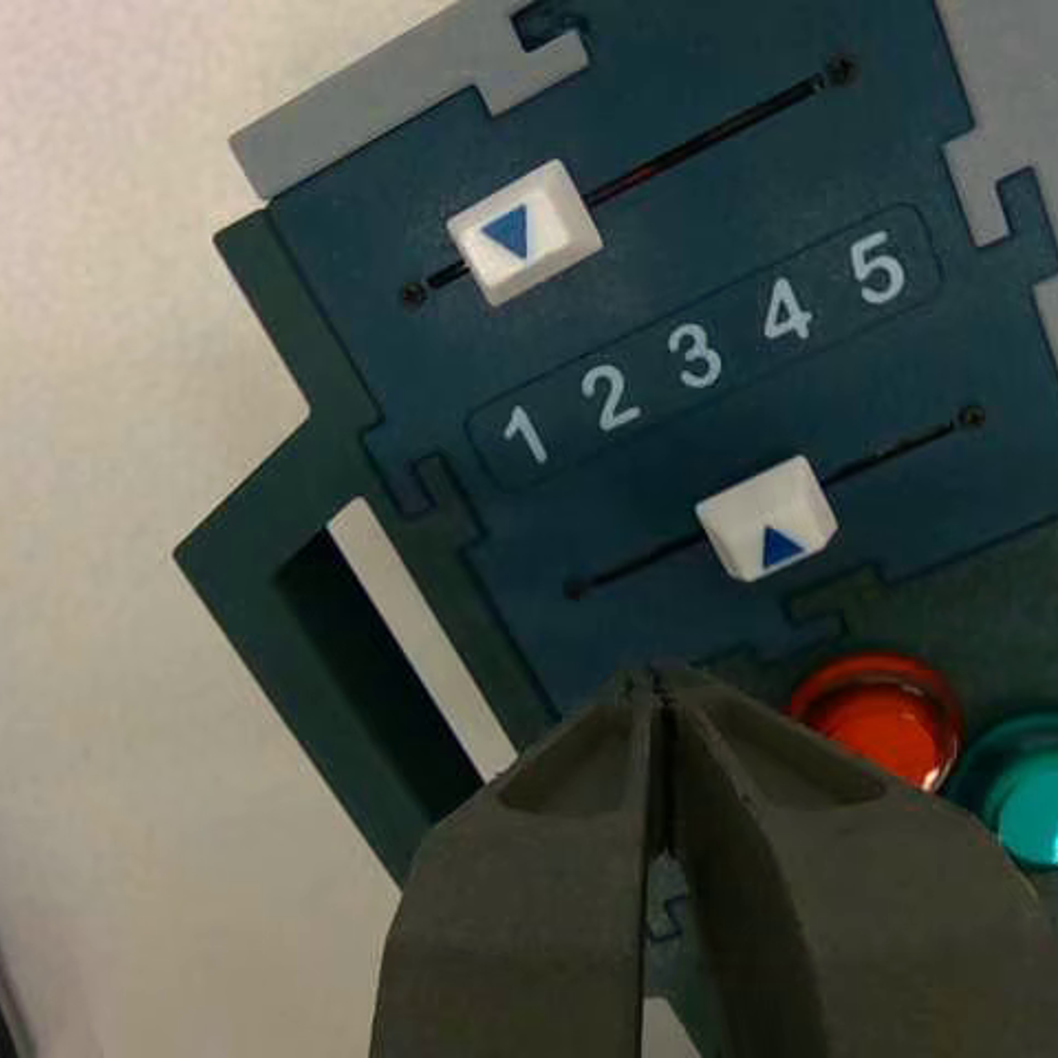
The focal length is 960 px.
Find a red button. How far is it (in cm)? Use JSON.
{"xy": [878, 719], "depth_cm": 16.2}
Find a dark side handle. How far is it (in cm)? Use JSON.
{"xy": [393, 664], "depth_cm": 19.5}
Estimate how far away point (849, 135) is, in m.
0.14
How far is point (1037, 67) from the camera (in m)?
0.13
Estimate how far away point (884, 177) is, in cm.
14.0
